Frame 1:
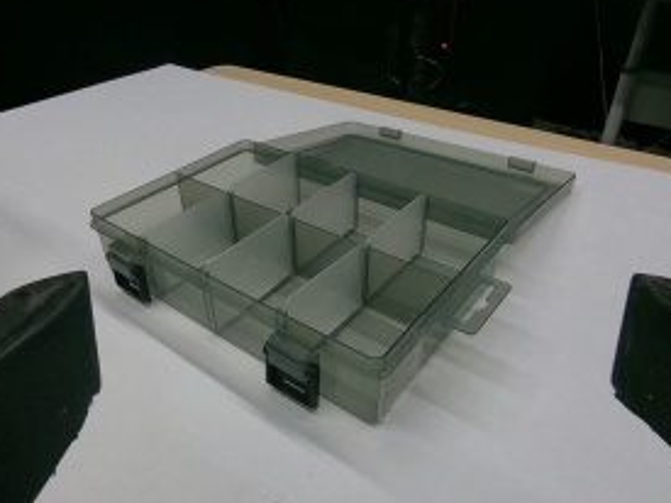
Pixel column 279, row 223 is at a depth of 28.1cm.
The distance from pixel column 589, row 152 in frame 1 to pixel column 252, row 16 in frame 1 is 121.4cm.
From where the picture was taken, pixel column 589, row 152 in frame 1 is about 48.0cm away.
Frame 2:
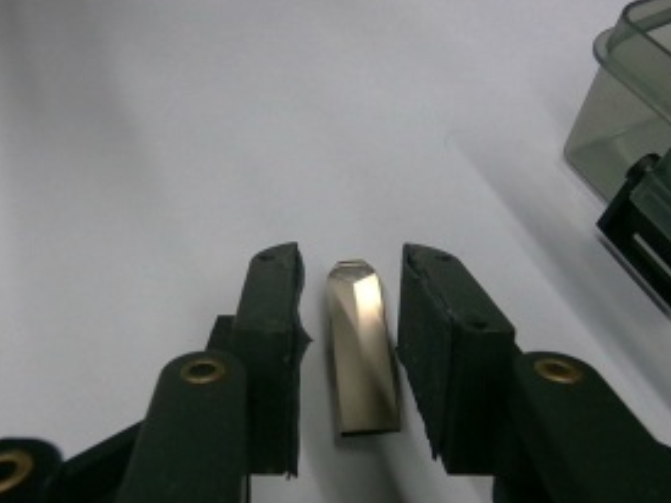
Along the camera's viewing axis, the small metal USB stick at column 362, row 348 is 11.1cm out.
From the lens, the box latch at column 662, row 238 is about 10.8cm away.
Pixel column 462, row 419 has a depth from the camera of 7.1cm.
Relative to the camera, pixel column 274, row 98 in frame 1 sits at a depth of 57.8cm.
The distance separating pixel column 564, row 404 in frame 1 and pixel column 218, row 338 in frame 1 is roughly 16.5cm.
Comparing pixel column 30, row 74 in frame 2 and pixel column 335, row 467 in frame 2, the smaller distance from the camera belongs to pixel column 335, row 467 in frame 2.
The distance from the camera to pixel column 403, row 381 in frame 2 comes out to 11.0cm.
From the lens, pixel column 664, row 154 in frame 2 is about 10.0cm away.
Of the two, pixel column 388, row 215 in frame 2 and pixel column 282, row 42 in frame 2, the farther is pixel column 282, row 42 in frame 2.
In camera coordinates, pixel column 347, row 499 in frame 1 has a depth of 19.8cm.
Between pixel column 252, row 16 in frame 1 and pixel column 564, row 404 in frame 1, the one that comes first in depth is pixel column 564, row 404 in frame 1.
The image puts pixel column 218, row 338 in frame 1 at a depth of 26.9cm.
